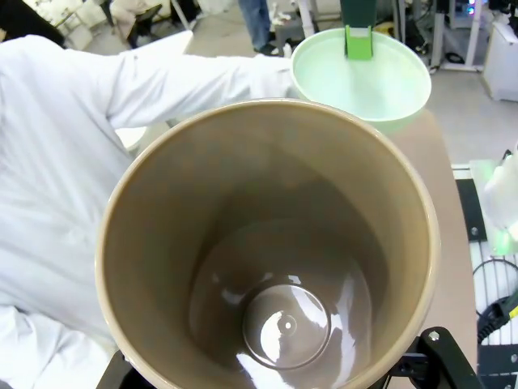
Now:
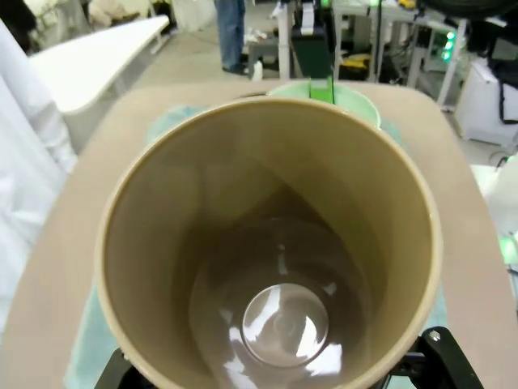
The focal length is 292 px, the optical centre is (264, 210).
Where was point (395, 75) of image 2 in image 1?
[420, 42]
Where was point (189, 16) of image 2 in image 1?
[211, 0]
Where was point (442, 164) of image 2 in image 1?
[427, 181]
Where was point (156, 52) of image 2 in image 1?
hidden
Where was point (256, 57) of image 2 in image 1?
[284, 39]
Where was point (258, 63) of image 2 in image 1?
[286, 45]
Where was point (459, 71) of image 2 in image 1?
[485, 26]
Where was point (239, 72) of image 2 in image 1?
[269, 51]
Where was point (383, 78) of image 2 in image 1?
[409, 44]
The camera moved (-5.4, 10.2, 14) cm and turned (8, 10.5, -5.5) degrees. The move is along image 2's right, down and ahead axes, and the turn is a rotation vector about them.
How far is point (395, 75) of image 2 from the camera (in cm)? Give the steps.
Match in image 1: (420, 42)
Lens distortion: too large to triangulate
Estimated depth ≈ 167.8 cm
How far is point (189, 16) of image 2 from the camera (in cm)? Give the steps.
Match in image 1: (211, 0)
Lens distortion: too large to triangulate
Estimated depth ≈ 258.3 cm
